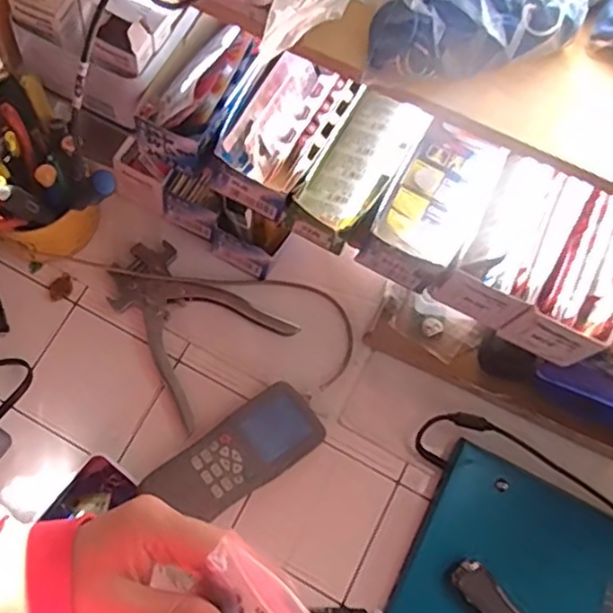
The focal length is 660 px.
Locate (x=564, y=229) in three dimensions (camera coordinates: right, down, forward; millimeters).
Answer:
(186, -57, 546)

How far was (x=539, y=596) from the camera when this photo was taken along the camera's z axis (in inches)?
23.21

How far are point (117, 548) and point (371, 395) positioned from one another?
39.3 cm

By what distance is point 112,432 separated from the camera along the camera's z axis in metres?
0.595

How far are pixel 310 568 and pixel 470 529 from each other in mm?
141

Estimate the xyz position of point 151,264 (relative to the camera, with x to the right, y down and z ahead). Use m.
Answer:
(-0.154, -0.041, 0.636)

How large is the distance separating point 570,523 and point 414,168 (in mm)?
330

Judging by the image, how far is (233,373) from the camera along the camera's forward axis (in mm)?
634

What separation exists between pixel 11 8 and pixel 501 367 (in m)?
0.530

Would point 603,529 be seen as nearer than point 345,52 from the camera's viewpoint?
No

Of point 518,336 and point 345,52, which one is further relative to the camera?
point 518,336

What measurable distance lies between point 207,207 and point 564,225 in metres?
0.298

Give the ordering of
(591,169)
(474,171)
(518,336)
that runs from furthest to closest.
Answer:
(474,171) > (518,336) > (591,169)

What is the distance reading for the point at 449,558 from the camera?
0.589m

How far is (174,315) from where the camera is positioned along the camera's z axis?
633mm

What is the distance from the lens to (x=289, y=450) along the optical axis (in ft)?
1.904

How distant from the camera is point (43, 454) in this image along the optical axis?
1.888ft

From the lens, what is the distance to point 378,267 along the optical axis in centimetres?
56.0

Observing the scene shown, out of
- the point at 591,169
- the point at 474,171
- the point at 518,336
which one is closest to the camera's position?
the point at 591,169

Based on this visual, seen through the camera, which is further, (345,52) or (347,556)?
(347,556)

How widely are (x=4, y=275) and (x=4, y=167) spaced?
0.132 metres

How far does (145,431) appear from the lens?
1.966ft

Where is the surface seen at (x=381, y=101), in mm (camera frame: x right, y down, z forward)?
(59, -175, 593)
